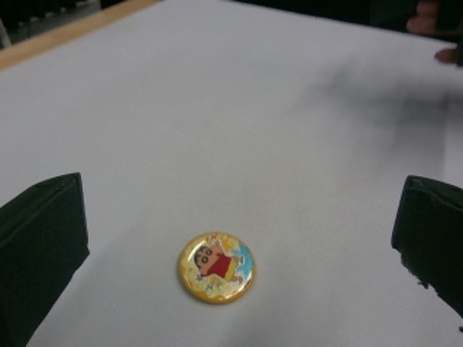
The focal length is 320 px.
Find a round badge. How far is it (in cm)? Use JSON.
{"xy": [217, 262], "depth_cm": 18.0}
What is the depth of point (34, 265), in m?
0.07
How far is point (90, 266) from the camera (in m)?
0.18
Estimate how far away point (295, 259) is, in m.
0.19
